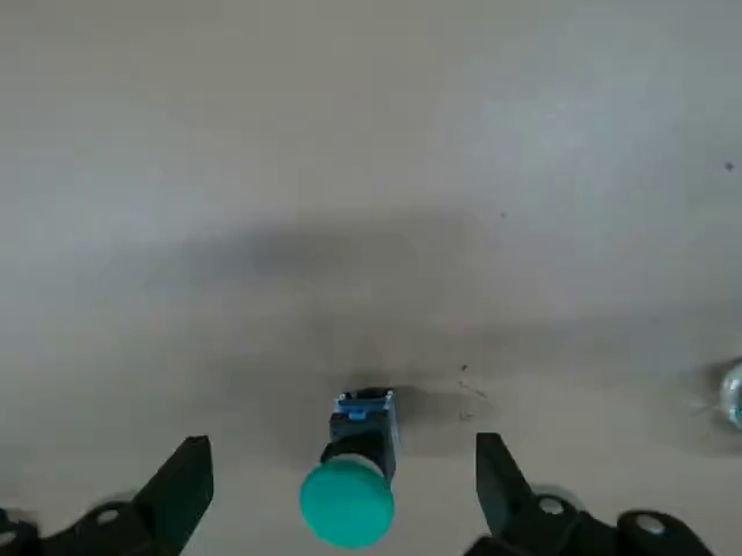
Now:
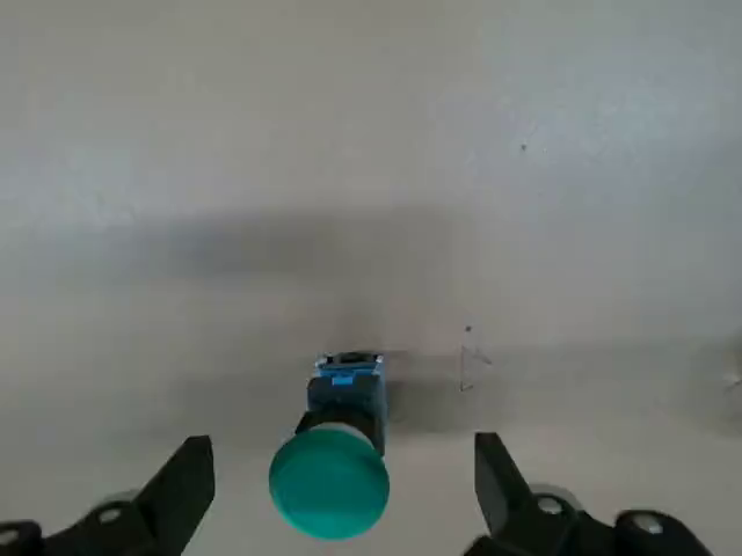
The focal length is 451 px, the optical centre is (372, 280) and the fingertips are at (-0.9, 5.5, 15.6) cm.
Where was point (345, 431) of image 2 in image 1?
[359, 461]
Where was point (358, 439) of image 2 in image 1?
[370, 468]
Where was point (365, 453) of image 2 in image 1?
[374, 479]
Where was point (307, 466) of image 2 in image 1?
[329, 489]
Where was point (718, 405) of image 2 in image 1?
[692, 430]
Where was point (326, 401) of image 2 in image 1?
[344, 434]
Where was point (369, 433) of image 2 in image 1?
[379, 463]
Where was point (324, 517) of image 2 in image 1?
[342, 530]
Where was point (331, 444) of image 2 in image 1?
[347, 472]
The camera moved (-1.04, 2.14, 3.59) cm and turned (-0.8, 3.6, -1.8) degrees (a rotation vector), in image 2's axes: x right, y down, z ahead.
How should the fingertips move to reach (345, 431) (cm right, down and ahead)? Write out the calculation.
In image 1: (359, 461)
Lens distortion: small
Without the rotation = (359, 461) rotated by (0.8, -3.6, 1.8) degrees = (325, 454)
Parallax in y = 454 - 431 = 23 px
Pixels from centre = 454 - 280 = 174 px
Depth = (focal length * move down - pixels from centre * move ahead) / parallax = (451 * 2.14 - 174 * 3.59) / 23 = (965.14 - 624.66) / 23 = 340.48 / 23 = 14.8 cm
Right of the camera = (x - centre x) * depth / focal length = (345 - 372) * 14.8 / 451 = -0.9 cm
Down from the camera = (y - centre y) * depth / focal length = (431 - 280) * 14.8 / 451 = 5.0 cm
From the fingertips = (right, down, depth) - fingertips = (-0.9, 5.0, 14.8) - (-0.9, 5.5, 15.6) = (0.0, -0.5, -0.8) cm
Would the fingertips close on that exact spot? yes
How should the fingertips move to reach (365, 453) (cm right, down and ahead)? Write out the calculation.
In image 1: (374, 479)
Lens distortion: small
Without the rotation = (374, 479) rotated by (0.8, -3.6, 1.8) degrees = (340, 471)
Parallax in x = 340 - 365 = -25 px
Pixels from centre = 340 - 372 = -32 px
Depth = (focal length * move right - pixels from centre * move ahead) / parallax = (451 * (-1.04) - (-32) * 3.59) / (-25) = (-469.04 - (-114.88)) / (-25) = -354.16 / (-25) = 14.2 cm
Right of the camera = (x - centre x) * depth / focal length = (365 - 372) * 14.2 / 451 = -0.2 cm
Down from the camera = (y - centre y) * depth / focal length = (453 - 280) * 14.2 / 451 = 5.4 cm
From the fingertips = (right, down, depth) - fingertips = (-0.2, 5.4, 14.2) - (-0.9, 5.5, 15.6) = (0.7, -0.1, -1.4) cm
Would the fingertips close on that exact spot? yes
